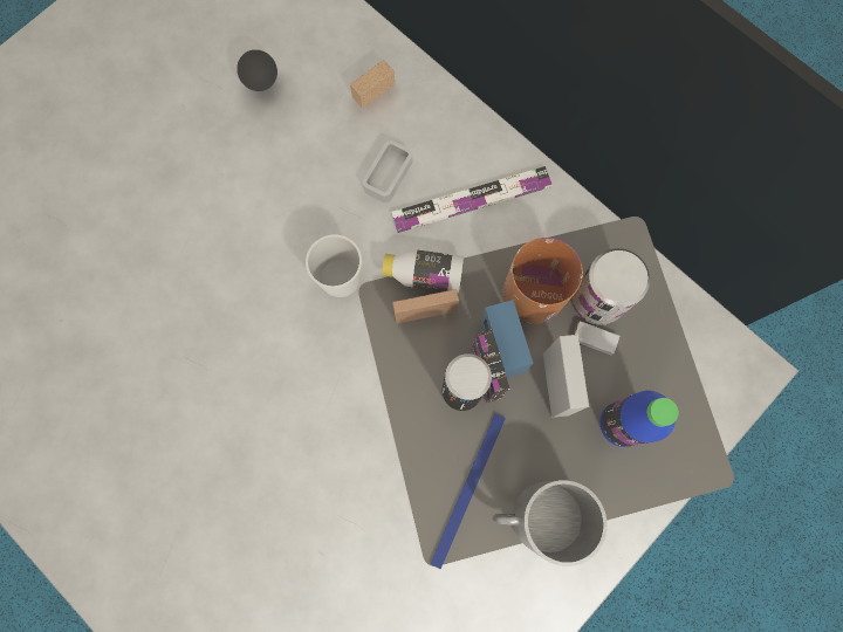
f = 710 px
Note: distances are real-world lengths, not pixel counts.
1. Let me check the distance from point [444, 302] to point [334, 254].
Around 0.170 meters.
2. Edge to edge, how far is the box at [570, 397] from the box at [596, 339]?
Around 0.023 meters.
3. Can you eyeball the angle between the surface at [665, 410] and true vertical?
Around 90°.
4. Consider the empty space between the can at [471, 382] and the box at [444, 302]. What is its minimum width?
Around 0.080 meters.
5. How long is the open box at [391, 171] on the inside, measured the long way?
Around 0.068 meters.
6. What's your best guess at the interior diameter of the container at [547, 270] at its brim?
Around 0.084 meters.
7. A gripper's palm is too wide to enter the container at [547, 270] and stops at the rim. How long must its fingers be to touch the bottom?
Around 0.105 meters.
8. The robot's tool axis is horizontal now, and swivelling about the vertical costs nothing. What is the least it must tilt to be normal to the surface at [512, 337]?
Around 90°.
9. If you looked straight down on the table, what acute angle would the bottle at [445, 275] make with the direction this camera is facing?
Around 82°.
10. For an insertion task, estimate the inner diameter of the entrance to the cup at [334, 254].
Around 0.065 meters.
